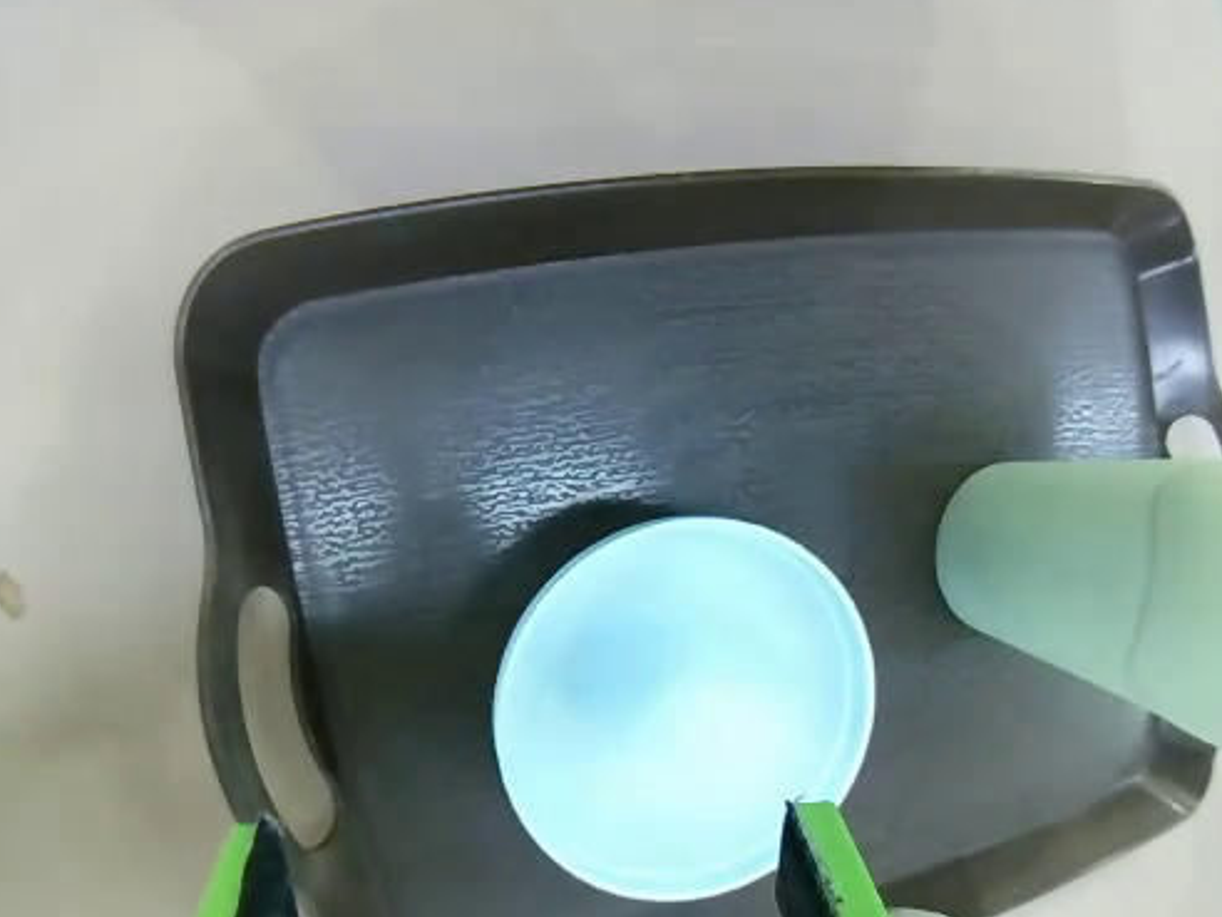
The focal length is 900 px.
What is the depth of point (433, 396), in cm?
27.3
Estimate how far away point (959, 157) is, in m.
0.305
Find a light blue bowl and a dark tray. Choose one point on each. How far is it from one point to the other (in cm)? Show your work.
Light blue bowl: at (684, 689), depth ≈ 24.8 cm
Dark tray: at (448, 391), depth ≈ 27.4 cm
Gap in the image plane ≈ 11.4 cm
Depth gap = 27.4 - 24.8 = 2.6 cm
Total distance = √(gap in the image plane² + depth gap²) = √(11.4² + 2.6²) = 11.7 cm
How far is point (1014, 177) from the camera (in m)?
0.284
